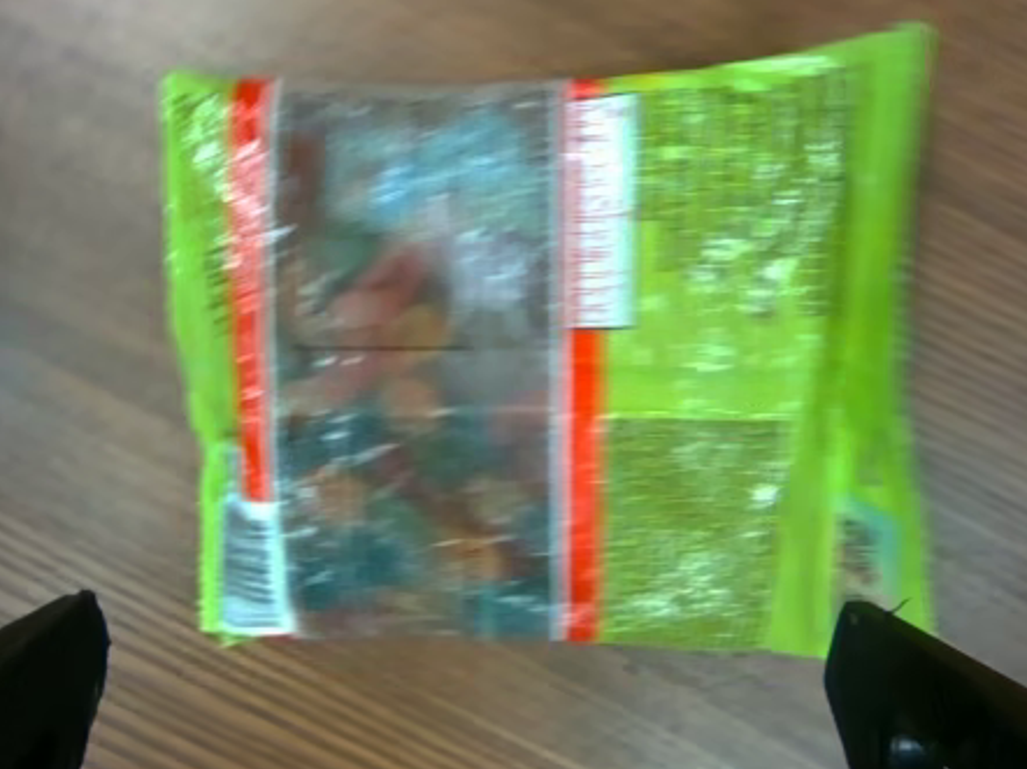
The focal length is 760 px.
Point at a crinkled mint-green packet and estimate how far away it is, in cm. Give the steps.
Pixel: (537, 289)
Edges: (179, 353), (904, 339)
Size in the image = sqrt((904 - 179)^2 + (353 - 339)^2) = 725 px
Real size: about 16.6 cm
Depth = focal length * real size / size in the image = 760 * 16.6 / 725 = 17.4 cm
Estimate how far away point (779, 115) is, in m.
0.152
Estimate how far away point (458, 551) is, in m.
0.171
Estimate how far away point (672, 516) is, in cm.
16.4
